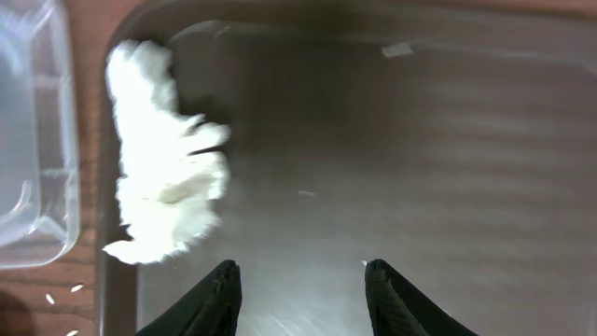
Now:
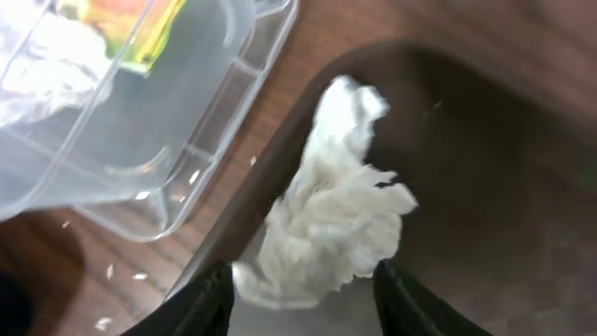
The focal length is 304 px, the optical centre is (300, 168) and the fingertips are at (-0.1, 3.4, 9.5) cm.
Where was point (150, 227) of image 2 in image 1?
[57, 248]
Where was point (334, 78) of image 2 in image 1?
[110, 53]
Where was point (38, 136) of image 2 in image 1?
out of view
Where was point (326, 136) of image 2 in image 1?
[131, 107]
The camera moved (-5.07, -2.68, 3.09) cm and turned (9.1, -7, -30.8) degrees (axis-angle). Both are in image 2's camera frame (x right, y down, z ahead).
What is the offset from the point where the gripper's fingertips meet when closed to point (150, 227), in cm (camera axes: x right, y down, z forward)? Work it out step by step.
Same point in image 1: (57, 248)
Lens distortion: small
With the camera's turn undone = (57, 248) rotated by (-9.1, 7, 30.8) degrees = (90, 170)
Disparity in x = 90 − 150 = -60 px
Pixels from centre = 90 − 300 = -210 px
Depth = (focal length × move right − pixels from centre × move ahead) / disparity = (304 × (-5.07) − (-210) × 3.09) / (-60) = (-1541.28 − (-648.9)) / (-60) = -892.38 / (-60) = 14.9 cm
Right of the camera = (x − centre x) × depth / focal length = (150 − 300) × 14.9 / 304 = -7.4 cm
Down from the camera = (y − centre y) × depth / focal length = (227 − 168) × 14.9 / 304 = 2.9 cm
From the fingertips = (right, down, depth) − fingertips = (-7.4, 2.9, 14.9) − (-0.1, 3.4, 9.5) = (-7.3, -0.5, 5.4) cm
If I closed now, would that point be between the fingertips? no
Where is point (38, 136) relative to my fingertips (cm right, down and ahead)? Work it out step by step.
Same point in image 1: out of view, so can't triangulate
Depth ≈ 14.1 cm
Right of the camera = (x − centre x) × depth / focal length = (38 − 300) × 14.1 / 304 = -12.2 cm
Down from the camera = (y − centre y) × depth / focal length = (136 − 168) × 14.1 / 304 = -1.5 cm
From the fingertips = (right, down, depth) − fingertips = (-12.2, -1.5, 14.1) − (-0.1, 3.4, 9.5) = (-12.1, -4.9, 4.6) cm
If I closed now, would that point be between the fingertips? no
